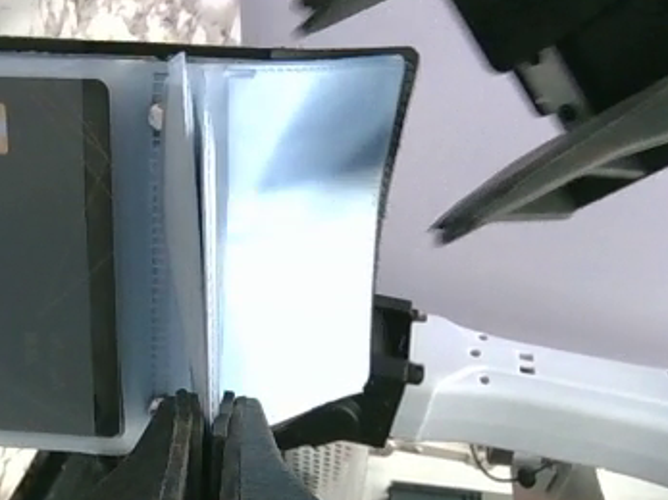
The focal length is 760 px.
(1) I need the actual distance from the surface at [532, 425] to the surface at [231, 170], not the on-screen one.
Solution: Looks like 0.304 meters.
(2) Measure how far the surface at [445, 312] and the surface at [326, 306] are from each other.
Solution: Straight line: 0.587 meters.
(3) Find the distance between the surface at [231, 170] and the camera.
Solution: It's roughly 0.176 meters from the lens.
